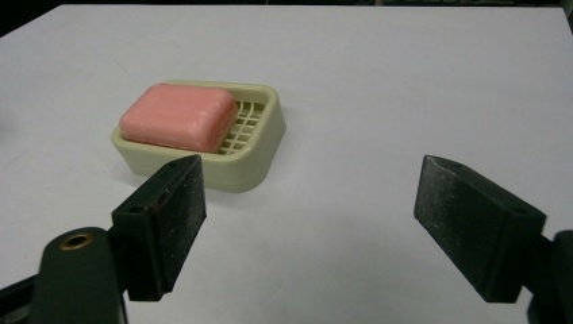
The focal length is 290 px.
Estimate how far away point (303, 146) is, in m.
0.233
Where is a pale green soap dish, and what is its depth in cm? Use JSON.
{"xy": [235, 166], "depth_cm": 19.3}
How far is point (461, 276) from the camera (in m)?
0.156
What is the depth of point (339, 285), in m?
0.162
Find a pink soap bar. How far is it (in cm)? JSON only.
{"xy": [181, 116], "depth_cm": 20.6}
